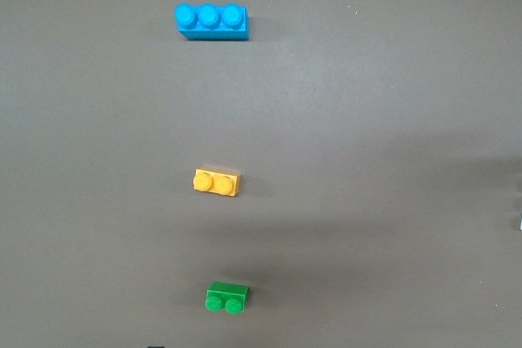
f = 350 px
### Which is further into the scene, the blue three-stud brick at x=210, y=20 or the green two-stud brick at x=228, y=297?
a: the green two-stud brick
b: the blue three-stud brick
a

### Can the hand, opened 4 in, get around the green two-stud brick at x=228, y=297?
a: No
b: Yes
b

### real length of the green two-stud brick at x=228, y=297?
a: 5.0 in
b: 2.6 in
b

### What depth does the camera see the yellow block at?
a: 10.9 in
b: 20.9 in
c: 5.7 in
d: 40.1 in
b

